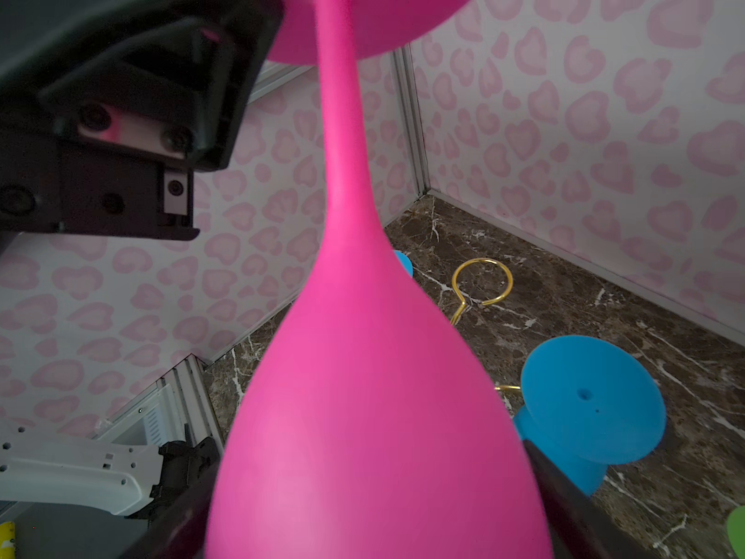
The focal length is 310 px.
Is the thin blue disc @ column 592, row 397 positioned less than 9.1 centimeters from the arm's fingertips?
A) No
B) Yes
A

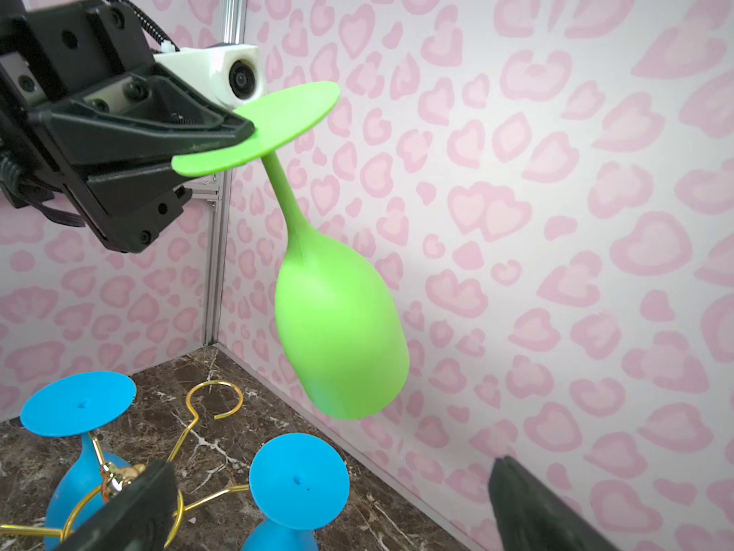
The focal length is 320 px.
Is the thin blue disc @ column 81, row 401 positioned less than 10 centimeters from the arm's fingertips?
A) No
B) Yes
A

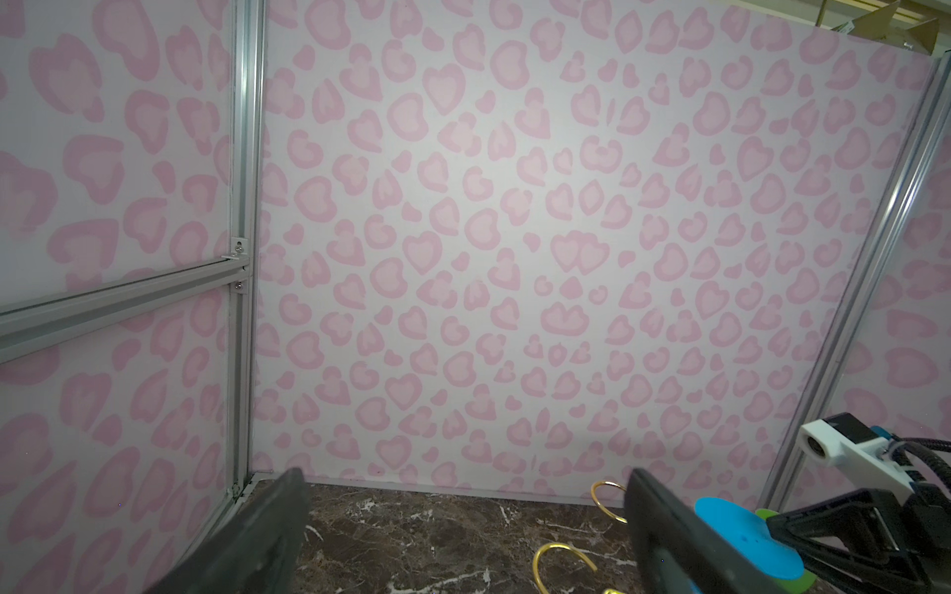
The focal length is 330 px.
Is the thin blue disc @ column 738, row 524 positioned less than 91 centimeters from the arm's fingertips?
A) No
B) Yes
B

